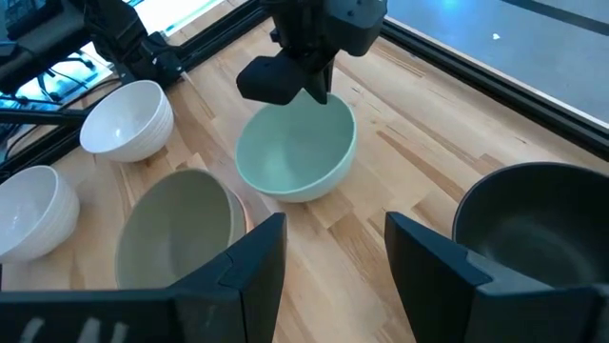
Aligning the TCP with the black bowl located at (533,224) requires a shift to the right.
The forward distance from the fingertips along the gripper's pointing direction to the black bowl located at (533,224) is 16.5 cm.
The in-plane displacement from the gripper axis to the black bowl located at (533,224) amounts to 20.4 cm right and 9.6 cm down.
